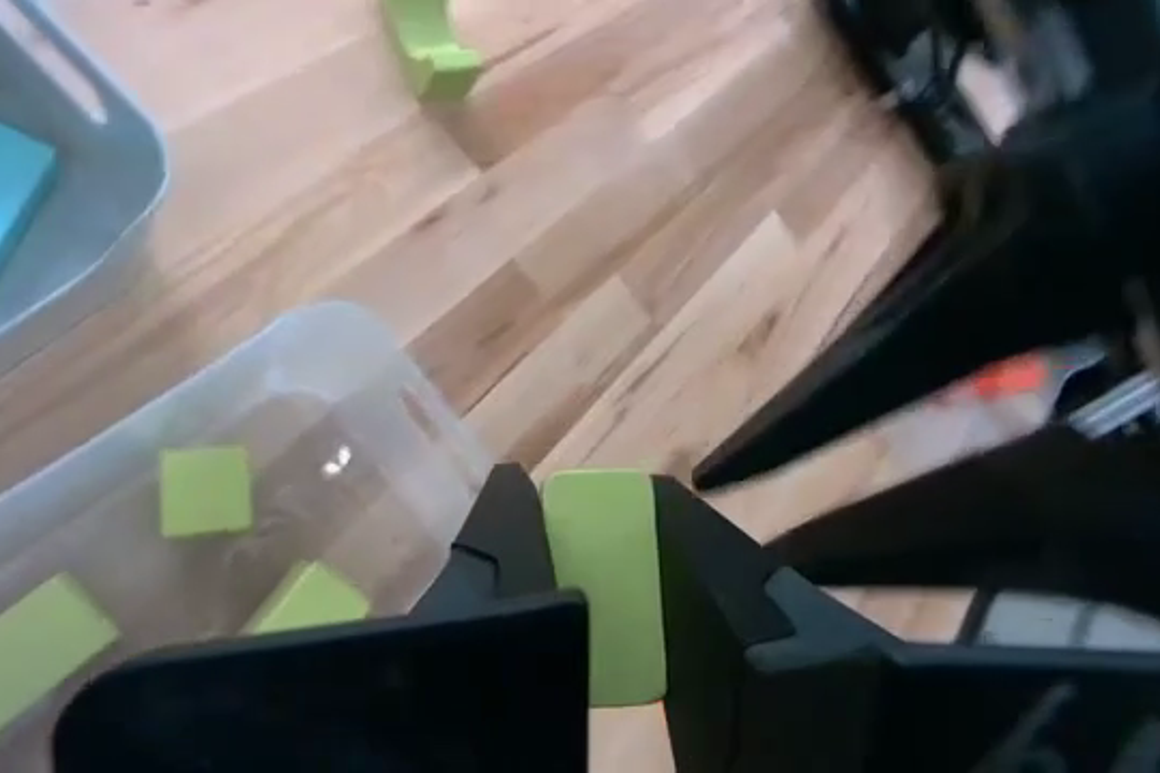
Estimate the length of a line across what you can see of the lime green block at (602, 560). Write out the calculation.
Real span ≈ 3.0 cm
Edges: (597, 471), (612, 707)
Span in pixels = √((612 − 597)² + (707 − 471)²) = 236 px
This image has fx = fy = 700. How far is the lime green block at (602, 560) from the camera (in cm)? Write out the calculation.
Depth = focal length × real span / span in pixels = 700 × 3.0 / 236 = 8.9 cm
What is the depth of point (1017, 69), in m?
0.111
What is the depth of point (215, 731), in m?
0.039
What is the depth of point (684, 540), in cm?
8.3
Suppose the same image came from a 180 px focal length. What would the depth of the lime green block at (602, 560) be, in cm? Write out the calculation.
Depth = focal length × real span / span in pixels = 180 × 3.0 / 236 = 2.3 cm
